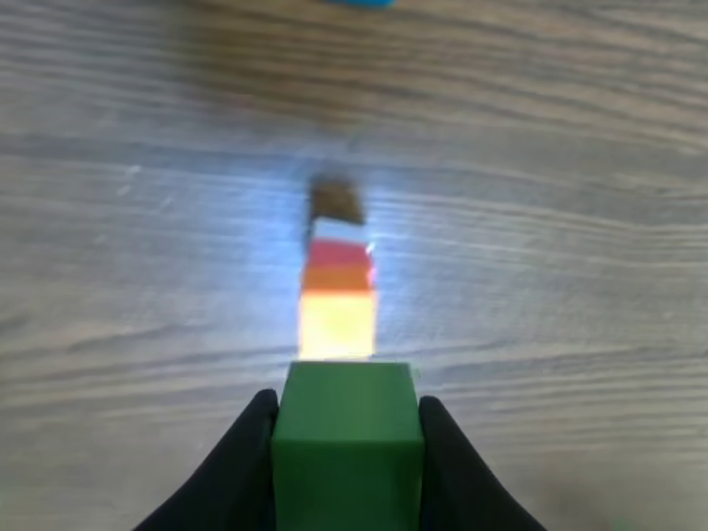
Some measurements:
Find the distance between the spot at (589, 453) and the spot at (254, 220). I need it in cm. approx. 25.1 centimetres
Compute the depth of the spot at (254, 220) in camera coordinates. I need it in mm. approx. 231 millimetres
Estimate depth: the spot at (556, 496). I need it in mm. approx. 315 millimetres
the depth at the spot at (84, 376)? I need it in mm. approx. 254 millimetres
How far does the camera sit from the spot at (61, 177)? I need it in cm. approx. 21.5 centimetres
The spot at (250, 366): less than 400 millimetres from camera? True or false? true
